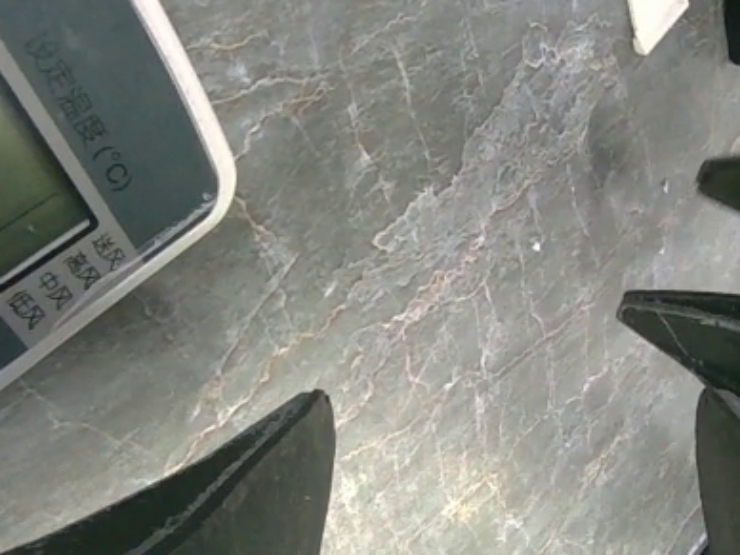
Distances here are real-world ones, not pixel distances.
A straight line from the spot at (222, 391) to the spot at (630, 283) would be 156 millimetres long.
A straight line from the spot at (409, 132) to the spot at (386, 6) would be 26 millimetres long.
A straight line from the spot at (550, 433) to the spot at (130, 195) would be 175 millimetres long.
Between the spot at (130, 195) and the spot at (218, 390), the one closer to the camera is the spot at (130, 195).
